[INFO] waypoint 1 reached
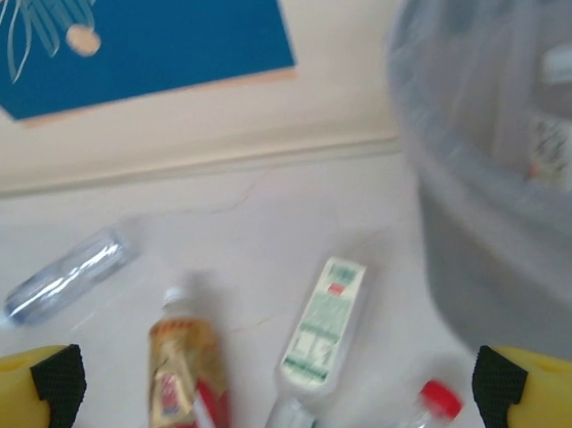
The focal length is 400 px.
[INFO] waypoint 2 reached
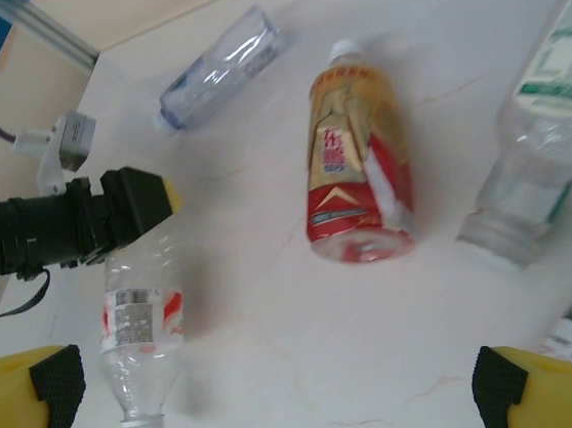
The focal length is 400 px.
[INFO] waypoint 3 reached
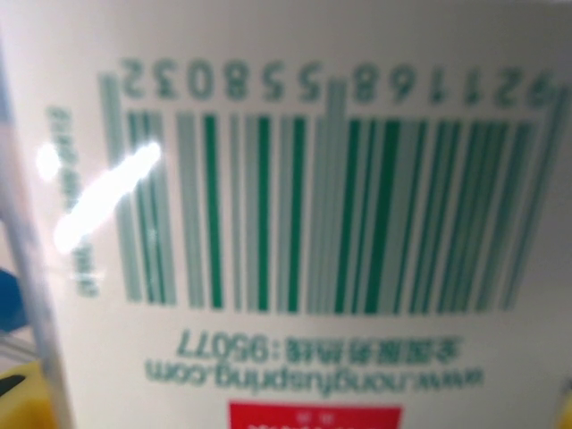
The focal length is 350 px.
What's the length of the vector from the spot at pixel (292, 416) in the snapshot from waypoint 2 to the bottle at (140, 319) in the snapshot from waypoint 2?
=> 14.0 cm
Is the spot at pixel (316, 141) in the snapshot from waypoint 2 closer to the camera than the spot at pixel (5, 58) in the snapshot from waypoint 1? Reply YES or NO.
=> YES
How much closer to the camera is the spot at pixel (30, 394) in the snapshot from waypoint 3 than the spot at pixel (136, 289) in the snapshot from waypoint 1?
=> 45.0 cm
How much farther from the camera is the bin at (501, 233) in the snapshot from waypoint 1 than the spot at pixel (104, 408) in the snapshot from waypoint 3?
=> 12.7 cm
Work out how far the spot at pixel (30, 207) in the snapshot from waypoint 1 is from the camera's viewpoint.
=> 65.2 cm
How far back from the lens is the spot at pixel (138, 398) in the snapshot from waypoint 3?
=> 5.1 cm
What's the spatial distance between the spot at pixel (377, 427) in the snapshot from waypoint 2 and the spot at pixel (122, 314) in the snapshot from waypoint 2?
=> 20.6 cm
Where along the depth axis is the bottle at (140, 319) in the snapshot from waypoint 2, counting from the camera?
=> 31.7 cm
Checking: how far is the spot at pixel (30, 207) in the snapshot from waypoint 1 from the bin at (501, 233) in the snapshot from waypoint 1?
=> 70.3 cm
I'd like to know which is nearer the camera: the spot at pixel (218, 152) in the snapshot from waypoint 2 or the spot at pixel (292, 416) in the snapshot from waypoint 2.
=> the spot at pixel (292, 416) in the snapshot from waypoint 2
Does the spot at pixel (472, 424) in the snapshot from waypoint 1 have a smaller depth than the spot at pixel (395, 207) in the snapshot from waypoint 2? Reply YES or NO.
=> NO
